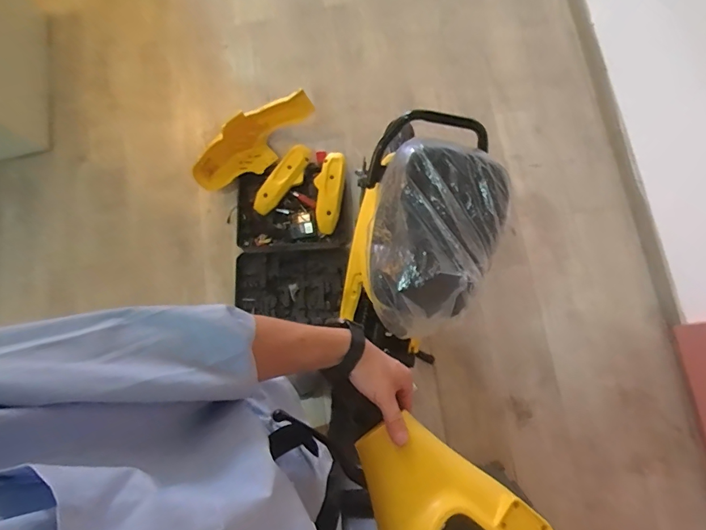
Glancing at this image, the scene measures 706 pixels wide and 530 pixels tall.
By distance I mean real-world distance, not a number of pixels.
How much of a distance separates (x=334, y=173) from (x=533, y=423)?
108.7 cm

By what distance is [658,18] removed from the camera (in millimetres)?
1439

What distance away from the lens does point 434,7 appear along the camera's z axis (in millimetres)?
1647

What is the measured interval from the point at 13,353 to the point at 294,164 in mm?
1317

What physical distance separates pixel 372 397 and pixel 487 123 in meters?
1.372

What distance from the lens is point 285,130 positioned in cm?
150.9

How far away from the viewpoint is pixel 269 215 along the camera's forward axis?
4.996 ft

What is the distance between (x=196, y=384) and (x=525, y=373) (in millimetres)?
1307

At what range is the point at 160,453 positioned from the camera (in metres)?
0.330

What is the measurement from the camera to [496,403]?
1.393 meters

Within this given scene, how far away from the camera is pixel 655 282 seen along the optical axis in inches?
57.26

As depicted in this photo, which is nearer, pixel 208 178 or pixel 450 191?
pixel 450 191

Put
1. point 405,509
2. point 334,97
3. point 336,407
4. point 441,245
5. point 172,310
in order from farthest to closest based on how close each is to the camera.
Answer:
point 334,97 → point 336,407 → point 441,245 → point 405,509 → point 172,310

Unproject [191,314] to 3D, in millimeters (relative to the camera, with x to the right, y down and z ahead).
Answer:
(-145, 44, 377)

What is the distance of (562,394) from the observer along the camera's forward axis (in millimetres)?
1390

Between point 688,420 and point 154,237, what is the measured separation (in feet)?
6.200

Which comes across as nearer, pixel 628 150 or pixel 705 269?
pixel 705 269

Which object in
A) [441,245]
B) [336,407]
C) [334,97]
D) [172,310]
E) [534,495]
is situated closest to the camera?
[172,310]

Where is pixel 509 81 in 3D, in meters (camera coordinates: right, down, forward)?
(0.608, -0.712, 1.628)

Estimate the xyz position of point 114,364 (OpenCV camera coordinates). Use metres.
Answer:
(-0.182, 0.075, 0.319)

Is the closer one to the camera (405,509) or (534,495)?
(405,509)

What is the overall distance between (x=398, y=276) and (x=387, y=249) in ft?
0.216

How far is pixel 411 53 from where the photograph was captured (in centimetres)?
163.0
